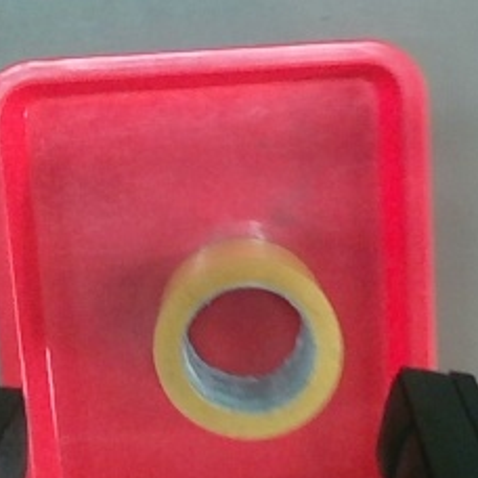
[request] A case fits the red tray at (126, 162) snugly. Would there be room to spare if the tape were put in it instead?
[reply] yes
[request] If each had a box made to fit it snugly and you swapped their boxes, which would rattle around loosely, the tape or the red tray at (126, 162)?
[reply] the tape
